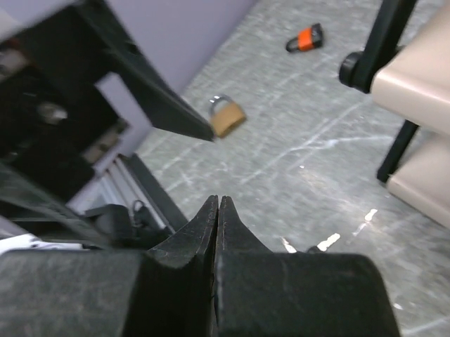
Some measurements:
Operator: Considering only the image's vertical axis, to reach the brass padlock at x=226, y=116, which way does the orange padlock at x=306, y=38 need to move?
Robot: down
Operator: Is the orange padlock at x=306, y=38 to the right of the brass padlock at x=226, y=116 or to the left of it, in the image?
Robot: right
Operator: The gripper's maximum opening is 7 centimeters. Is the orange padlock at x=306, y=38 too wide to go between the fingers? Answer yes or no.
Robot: no
